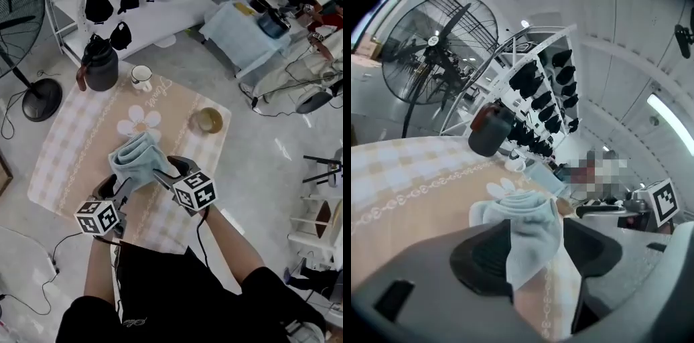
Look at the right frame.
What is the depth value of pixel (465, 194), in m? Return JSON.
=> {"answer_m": 0.233}
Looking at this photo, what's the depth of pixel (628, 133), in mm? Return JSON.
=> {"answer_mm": 1825}
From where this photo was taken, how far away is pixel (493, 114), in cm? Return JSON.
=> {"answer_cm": 34.8}
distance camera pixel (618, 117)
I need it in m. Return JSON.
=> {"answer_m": 1.822}
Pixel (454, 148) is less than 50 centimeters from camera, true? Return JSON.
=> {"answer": true}
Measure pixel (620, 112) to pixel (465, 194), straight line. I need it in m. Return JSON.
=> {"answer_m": 3.340}
